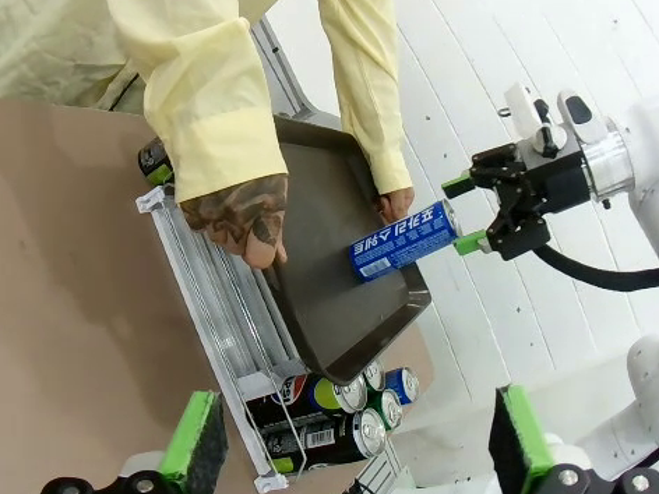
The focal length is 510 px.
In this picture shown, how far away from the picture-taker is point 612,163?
470 mm

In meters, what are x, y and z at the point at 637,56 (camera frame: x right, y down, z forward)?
(1.258, -0.753, 1.681)

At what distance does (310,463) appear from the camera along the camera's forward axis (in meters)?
0.534

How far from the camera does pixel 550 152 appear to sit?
488mm

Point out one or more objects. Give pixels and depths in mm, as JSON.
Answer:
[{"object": "can", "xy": [400, 240], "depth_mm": 585}, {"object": "tray", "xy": [313, 279], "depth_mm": 530}]

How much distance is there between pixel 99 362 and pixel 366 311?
31.3 cm

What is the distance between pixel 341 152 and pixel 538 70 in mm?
1512

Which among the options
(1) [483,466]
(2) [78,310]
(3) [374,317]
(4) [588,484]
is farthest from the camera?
(1) [483,466]

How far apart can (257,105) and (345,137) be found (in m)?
0.391

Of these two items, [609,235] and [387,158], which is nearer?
[387,158]

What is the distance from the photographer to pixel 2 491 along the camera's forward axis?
0.998 feet

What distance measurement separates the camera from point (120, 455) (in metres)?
0.415

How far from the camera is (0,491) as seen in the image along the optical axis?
30.3 centimetres

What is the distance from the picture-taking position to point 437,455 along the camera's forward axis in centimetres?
219.2

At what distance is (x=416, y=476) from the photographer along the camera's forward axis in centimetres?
224.4

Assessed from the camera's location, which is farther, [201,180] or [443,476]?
[443,476]

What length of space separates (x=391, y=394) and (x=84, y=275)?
0.379 m

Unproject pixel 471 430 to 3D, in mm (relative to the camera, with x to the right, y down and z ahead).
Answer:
(645, 817, 2115)
